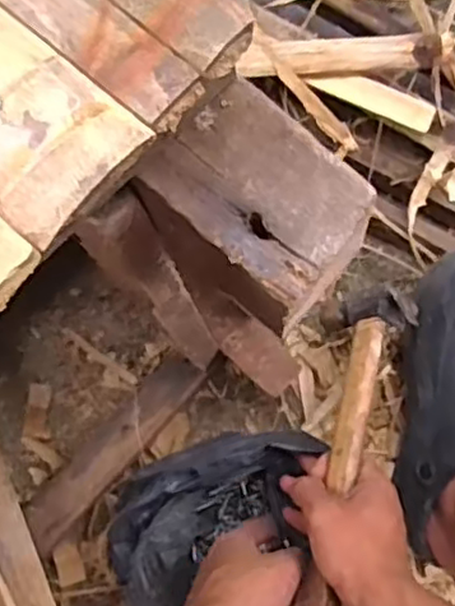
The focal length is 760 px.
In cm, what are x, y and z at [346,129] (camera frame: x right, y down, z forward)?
(10.4, -15.1, 66.5)

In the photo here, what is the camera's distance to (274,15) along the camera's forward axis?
0.682 meters

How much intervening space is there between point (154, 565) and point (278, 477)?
4.51 inches

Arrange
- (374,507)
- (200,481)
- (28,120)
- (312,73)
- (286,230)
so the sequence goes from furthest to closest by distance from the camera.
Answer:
(312,73), (200,481), (374,507), (286,230), (28,120)

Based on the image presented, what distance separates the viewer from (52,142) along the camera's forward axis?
168 mm

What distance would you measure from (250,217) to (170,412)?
469 mm

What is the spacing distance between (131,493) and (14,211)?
1.555 feet

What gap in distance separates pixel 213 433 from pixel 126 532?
0.116m

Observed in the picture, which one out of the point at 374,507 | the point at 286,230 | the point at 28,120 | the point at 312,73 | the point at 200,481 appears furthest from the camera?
the point at 312,73

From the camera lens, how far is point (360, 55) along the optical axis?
0.637 metres

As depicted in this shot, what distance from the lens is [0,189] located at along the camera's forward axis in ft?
0.557

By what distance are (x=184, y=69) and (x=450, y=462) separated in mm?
473

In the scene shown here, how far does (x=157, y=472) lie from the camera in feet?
1.984

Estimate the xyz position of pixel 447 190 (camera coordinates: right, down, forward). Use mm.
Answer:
(196, -99, 672)

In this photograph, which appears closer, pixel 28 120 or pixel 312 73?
pixel 28 120

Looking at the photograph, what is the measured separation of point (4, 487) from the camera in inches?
23.60

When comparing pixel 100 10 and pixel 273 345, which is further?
pixel 273 345

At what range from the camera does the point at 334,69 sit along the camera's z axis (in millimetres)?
643

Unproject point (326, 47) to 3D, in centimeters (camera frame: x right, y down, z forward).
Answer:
(8.3, -21.2, 64.1)

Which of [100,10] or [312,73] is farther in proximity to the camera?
[312,73]

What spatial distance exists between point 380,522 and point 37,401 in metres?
0.323

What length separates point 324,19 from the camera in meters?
0.694

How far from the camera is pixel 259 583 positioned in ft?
1.579
